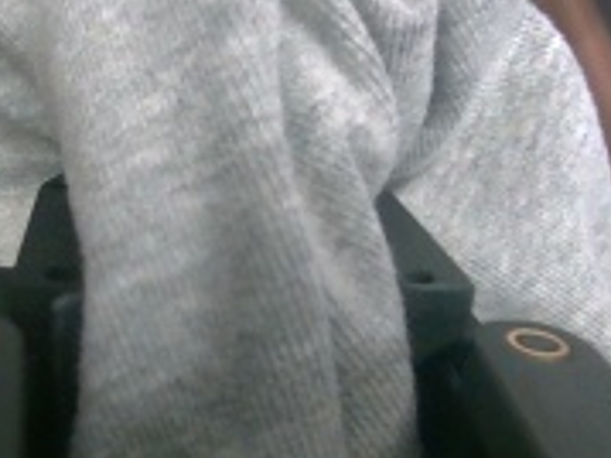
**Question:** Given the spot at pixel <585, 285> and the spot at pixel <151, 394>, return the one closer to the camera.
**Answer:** the spot at pixel <151, 394>

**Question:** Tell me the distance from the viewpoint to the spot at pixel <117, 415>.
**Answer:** about 66 mm

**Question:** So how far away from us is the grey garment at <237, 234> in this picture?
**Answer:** about 71 mm

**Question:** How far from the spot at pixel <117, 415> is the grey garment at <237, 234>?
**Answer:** about 20 mm

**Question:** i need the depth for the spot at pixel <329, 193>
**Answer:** about 78 mm

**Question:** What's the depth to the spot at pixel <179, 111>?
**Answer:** about 73 mm

